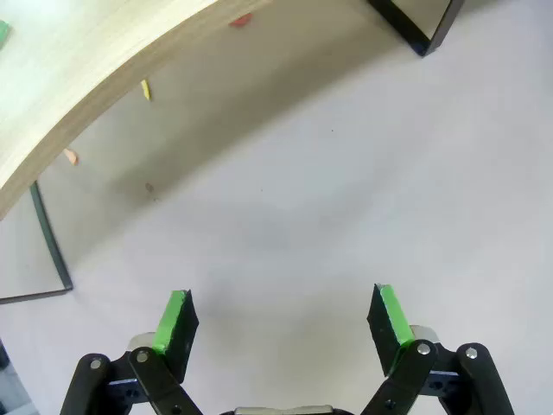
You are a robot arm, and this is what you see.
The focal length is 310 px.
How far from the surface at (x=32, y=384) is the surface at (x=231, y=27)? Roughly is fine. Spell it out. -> Forty-seven centimetres
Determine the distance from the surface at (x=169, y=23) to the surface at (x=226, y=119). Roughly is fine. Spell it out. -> Sixteen centimetres
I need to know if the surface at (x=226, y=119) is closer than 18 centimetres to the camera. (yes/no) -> No
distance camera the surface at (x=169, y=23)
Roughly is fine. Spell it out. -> Nine centimetres
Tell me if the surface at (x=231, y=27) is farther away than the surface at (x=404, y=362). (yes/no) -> Yes
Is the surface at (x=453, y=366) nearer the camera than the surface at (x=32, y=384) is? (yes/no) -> Yes
